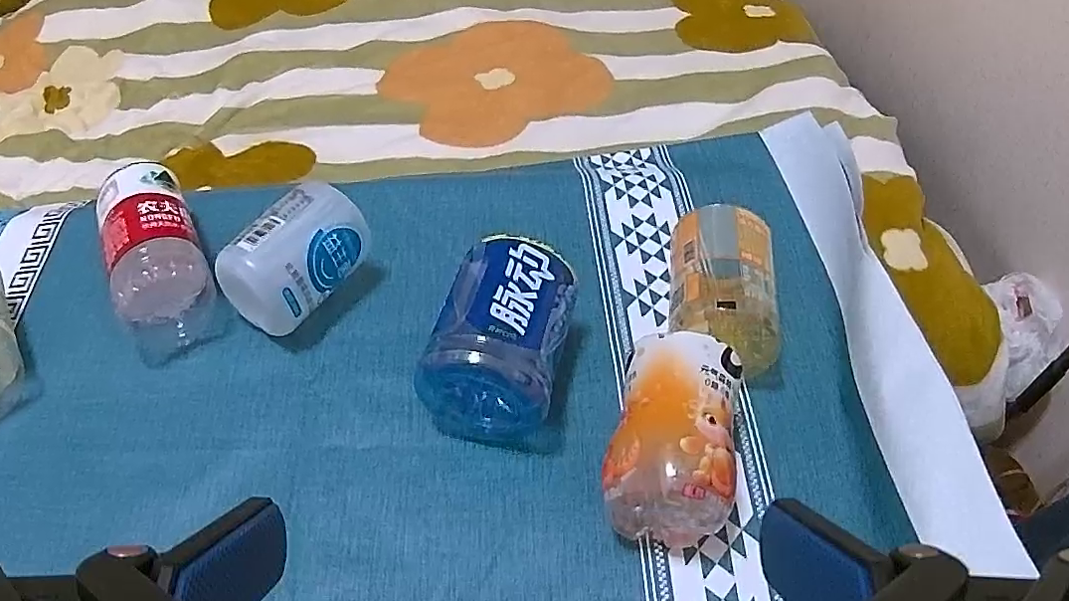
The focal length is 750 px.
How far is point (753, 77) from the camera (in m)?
0.862
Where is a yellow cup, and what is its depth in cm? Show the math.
Pixel: (726, 281)
Endpoints: (670, 289), (776, 289)
Size in pixels = 776 − 670 = 106 px
Physical size ≈ 5.5 cm
Distance from the camera = focal length × physical size / size in pixels = 750 × 5.5 / 106 = 38.9 cm
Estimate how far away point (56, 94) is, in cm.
96.5
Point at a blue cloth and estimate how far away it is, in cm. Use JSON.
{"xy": [328, 455], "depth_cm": 36.6}
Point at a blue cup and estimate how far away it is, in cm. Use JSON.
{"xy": [502, 340], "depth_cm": 33.5}
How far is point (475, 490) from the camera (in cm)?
35.3
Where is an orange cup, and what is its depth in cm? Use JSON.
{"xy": [671, 440], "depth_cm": 30.1}
